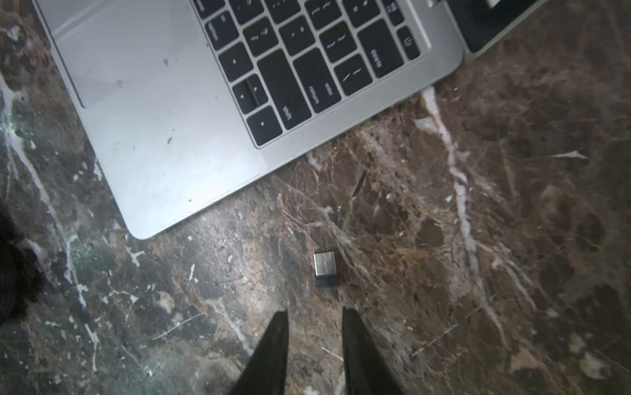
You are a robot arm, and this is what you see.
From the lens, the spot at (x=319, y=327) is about 5.3 inches away.
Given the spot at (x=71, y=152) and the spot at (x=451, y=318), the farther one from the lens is the spot at (x=71, y=152).
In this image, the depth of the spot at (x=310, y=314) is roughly 5.4 inches.
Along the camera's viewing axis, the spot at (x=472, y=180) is 4.9 inches out.
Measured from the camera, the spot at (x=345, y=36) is 4.7 inches away.
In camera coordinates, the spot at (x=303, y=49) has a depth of 4.8 inches.
